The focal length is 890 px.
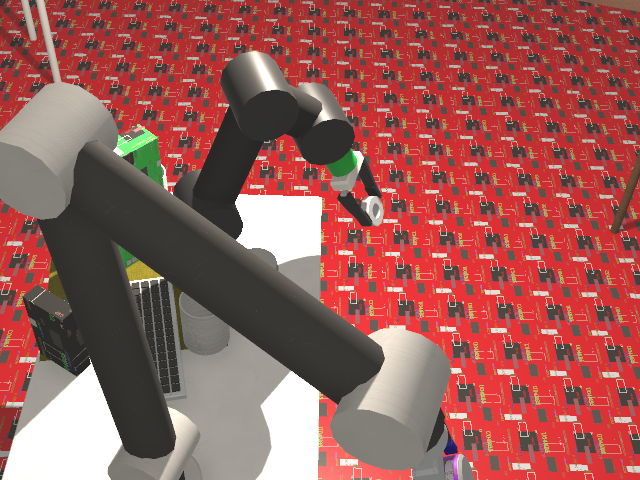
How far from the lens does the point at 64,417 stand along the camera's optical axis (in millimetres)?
1613

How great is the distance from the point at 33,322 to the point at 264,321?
0.823m

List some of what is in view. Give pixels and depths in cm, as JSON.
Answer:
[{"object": "mug", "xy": [202, 329], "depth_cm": 166.3}, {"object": "box", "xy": [56, 330], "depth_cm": 159.4}]

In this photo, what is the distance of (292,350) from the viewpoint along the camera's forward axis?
961 millimetres

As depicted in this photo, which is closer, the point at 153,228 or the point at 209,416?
the point at 153,228

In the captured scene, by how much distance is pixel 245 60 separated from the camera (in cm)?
155.2

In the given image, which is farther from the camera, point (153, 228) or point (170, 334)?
point (170, 334)

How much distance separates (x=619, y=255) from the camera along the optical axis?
294.1 centimetres

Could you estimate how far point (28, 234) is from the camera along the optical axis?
2928mm

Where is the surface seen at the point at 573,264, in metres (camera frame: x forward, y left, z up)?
(2.906, -0.829, -0.080)

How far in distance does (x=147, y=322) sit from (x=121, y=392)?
0.507 m

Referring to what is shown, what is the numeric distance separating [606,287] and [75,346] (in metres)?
1.826

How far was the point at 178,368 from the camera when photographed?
1679 millimetres

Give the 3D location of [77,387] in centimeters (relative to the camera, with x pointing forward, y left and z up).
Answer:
(165.9, 45.3, -27.6)

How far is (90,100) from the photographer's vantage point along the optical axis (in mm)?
998

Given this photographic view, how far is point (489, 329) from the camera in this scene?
270.5 cm

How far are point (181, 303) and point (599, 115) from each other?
2.323m

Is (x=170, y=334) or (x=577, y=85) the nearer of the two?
(x=170, y=334)
